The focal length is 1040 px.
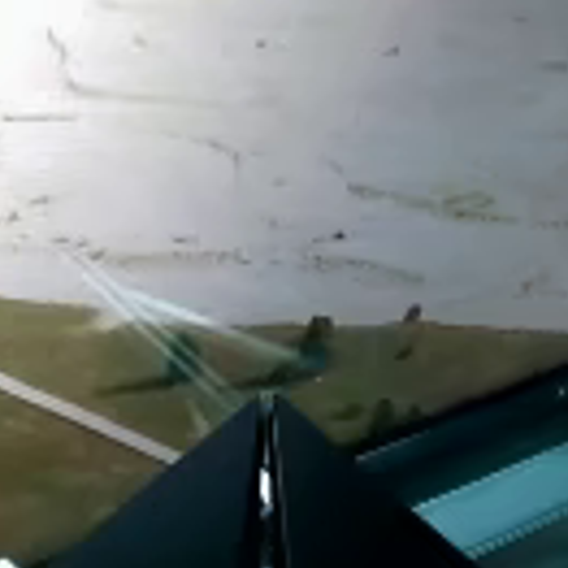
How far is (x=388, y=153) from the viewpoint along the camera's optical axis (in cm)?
37.7

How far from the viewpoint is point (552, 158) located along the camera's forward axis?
422 millimetres

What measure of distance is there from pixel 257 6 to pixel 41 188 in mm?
89

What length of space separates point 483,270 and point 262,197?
0.379 ft

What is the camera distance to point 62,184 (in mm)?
317

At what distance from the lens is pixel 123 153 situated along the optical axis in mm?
323

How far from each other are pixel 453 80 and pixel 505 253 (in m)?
0.084

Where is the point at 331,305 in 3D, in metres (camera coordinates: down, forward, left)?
(0.008, 0.391, -0.018)

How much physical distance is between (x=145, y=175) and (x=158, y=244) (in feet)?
0.082

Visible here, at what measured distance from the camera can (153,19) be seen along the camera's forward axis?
0.312 m

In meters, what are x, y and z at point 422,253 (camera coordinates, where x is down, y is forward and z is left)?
(-0.012, 0.405, -0.054)

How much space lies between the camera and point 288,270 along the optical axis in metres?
0.375

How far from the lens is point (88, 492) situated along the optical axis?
365mm

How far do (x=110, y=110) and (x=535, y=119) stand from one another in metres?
0.178

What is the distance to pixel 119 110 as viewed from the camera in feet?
1.039

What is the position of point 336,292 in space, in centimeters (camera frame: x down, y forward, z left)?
(0.3, 39.0, -1.9)

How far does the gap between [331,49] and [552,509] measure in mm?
275

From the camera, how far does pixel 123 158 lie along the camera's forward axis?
323mm
